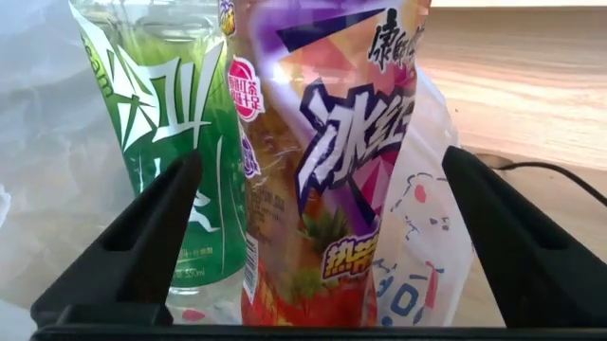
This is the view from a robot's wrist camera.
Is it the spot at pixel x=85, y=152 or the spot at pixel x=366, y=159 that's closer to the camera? It's the spot at pixel x=366, y=159.
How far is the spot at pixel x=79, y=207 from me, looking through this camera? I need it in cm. 23.2 cm or so.
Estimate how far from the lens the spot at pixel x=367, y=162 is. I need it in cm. Roughly 9.8 cm from the viewpoint.
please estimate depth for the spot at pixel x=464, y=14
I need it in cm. Roughly 36.3 cm.
